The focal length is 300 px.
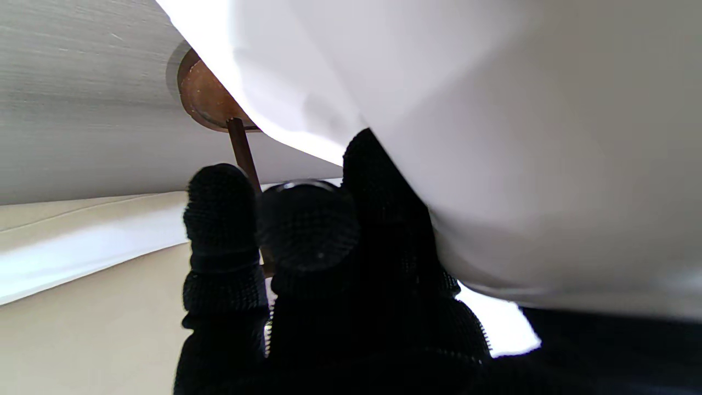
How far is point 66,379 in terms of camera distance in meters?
0.273

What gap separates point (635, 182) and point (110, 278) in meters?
0.437

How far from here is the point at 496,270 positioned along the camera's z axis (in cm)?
6.7

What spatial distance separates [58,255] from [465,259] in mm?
424

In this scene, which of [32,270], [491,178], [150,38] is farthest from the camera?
[32,270]

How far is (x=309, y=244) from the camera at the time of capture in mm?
54

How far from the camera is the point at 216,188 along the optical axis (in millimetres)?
82

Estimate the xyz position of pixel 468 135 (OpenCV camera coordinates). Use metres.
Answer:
(0.023, -0.012, 0.062)

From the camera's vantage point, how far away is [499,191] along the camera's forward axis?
61 mm

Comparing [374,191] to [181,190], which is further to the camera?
[181,190]

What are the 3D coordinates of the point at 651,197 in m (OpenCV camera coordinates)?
(0.047, 0.000, 0.047)

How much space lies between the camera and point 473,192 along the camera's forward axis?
0.211 ft

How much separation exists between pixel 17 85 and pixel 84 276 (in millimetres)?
215

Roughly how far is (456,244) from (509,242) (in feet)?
0.042

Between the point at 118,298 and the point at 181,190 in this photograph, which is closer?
the point at 118,298

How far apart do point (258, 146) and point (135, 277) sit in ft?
0.679

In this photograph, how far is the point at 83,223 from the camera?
0.339 metres

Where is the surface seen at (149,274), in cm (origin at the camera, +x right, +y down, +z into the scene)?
(-24.6, 9.4, 35.0)

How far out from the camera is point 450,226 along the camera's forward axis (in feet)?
0.234

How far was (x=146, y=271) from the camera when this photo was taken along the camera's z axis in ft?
1.152

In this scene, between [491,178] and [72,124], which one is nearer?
[491,178]

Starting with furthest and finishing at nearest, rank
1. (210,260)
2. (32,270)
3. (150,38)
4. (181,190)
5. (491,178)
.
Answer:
(181,190) → (32,270) → (150,38) → (210,260) → (491,178)

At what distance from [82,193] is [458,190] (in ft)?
1.431
